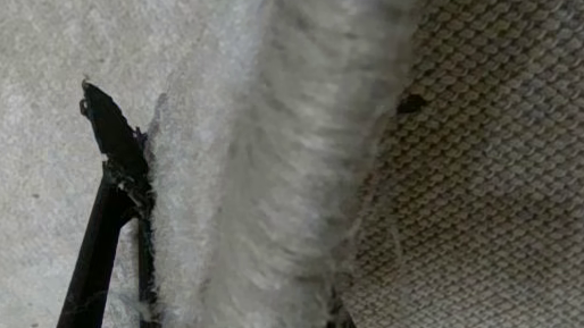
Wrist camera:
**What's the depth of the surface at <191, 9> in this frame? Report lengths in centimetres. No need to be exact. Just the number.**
36

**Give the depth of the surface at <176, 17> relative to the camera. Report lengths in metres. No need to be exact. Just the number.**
0.37

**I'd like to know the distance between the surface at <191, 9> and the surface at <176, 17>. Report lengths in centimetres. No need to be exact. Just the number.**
1

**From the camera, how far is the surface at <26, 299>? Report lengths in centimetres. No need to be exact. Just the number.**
53

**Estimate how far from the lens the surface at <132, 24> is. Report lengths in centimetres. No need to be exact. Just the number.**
37

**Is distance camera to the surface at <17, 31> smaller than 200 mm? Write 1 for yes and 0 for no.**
0

